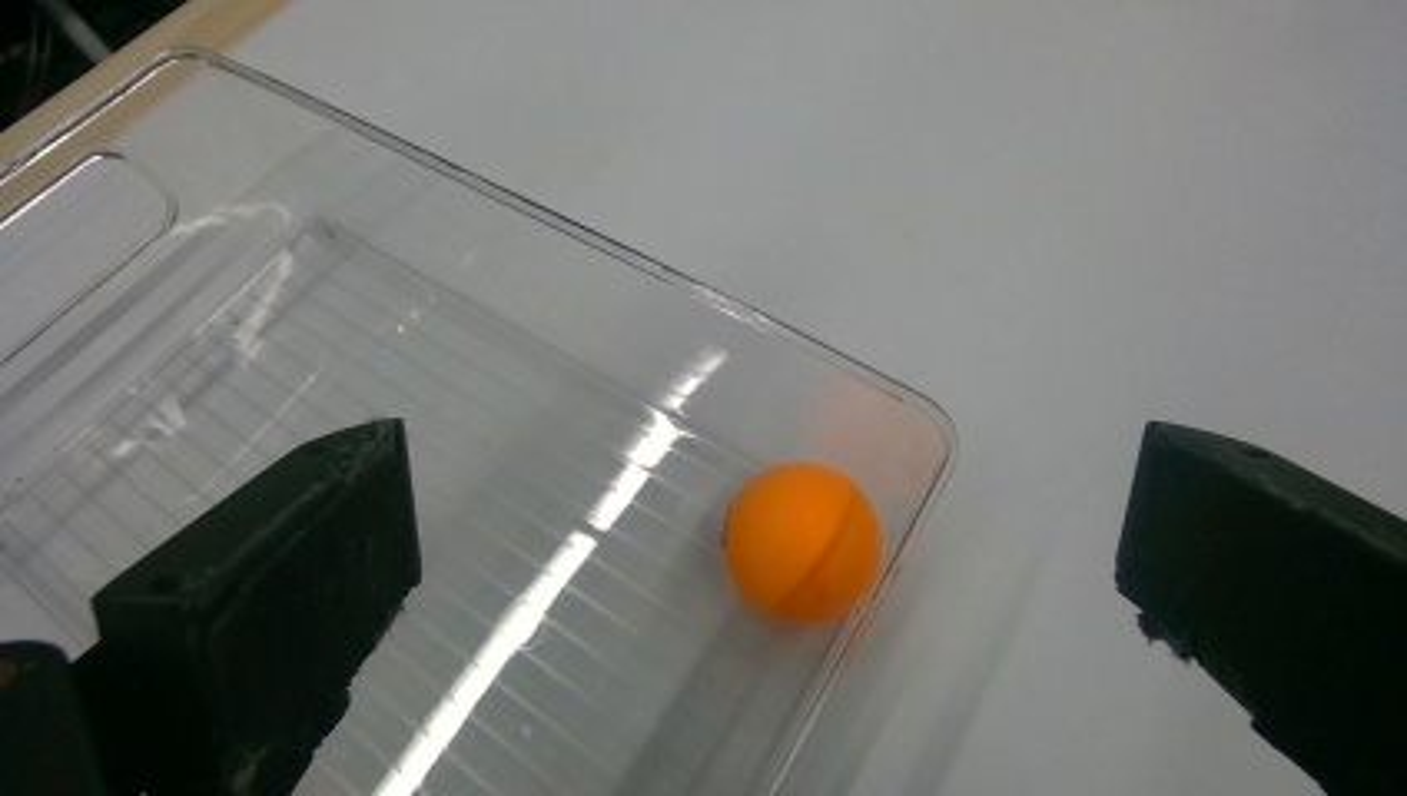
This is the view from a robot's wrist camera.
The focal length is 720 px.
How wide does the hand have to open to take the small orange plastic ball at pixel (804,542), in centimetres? 3.8 cm
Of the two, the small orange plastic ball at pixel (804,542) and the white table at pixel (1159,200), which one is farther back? The white table
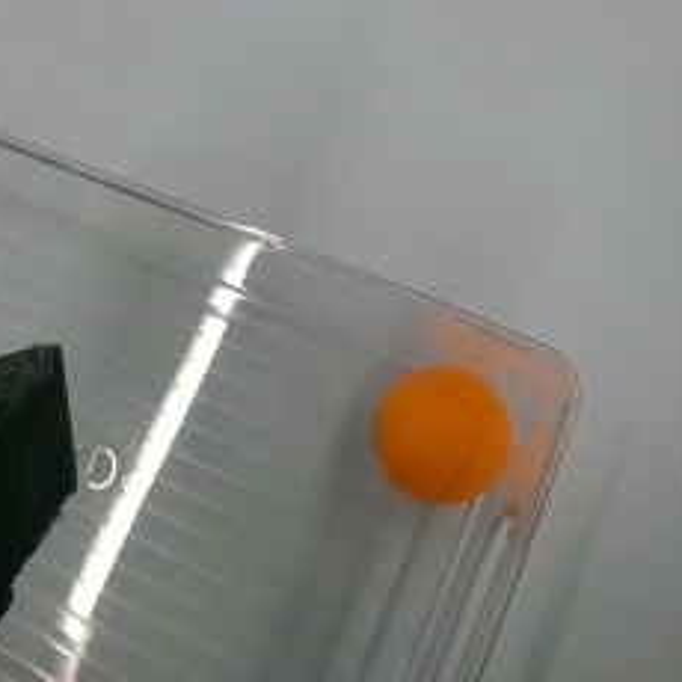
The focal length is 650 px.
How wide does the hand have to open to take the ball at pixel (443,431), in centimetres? 3.9 cm
